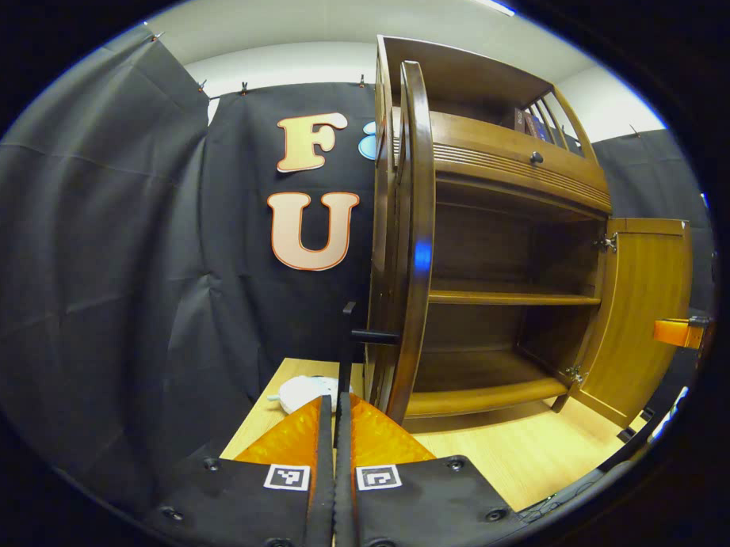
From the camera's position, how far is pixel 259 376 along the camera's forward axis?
966 mm

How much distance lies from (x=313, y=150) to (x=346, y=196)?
10.48 inches

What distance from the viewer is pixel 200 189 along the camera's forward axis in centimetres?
79.0

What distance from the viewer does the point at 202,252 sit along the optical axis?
81.2 centimetres

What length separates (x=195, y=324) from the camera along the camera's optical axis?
762 millimetres

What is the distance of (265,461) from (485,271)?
2.653ft

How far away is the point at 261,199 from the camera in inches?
34.83

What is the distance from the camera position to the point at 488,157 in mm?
386

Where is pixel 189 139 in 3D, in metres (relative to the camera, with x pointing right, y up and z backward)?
(-0.662, 0.617, -0.686)

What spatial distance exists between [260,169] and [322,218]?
36.0 cm

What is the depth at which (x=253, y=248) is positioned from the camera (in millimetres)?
906

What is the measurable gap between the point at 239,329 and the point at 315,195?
2.190ft

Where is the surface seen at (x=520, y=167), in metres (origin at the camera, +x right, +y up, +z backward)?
(0.309, 0.234, -0.387)

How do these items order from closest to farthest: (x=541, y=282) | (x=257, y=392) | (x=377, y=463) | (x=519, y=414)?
(x=377, y=463) < (x=519, y=414) < (x=541, y=282) < (x=257, y=392)

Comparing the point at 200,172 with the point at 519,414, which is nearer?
the point at 519,414

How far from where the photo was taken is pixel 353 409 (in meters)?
0.117

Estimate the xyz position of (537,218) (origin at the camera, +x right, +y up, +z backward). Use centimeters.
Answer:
(60.5, 21.7, -71.5)

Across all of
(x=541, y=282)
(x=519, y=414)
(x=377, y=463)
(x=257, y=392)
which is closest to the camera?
(x=377, y=463)

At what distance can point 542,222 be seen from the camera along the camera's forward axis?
2.299 feet

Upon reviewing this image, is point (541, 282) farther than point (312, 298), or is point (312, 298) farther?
point (312, 298)

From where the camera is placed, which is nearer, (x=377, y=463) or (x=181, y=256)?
(x=377, y=463)

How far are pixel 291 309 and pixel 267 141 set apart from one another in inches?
31.40

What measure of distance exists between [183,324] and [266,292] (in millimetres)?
357
